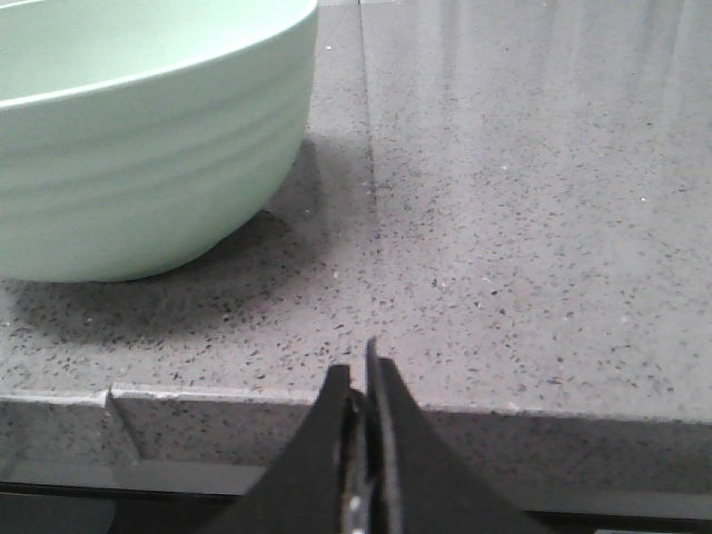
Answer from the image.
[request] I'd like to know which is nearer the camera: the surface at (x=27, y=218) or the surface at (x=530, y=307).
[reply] The surface at (x=27, y=218) is the nearer one.
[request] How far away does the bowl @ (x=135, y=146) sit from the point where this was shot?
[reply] The depth is 16.3cm.
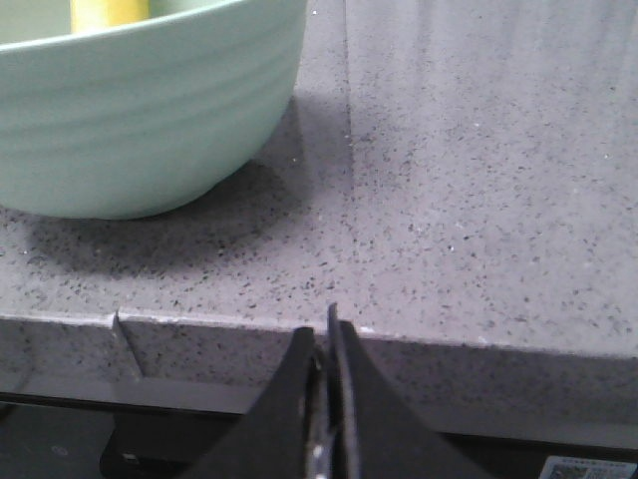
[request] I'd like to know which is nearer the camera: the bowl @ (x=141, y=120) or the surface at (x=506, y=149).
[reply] The bowl @ (x=141, y=120) is the nearer one.
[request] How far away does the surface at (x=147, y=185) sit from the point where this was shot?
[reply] The depth is 19.0cm.
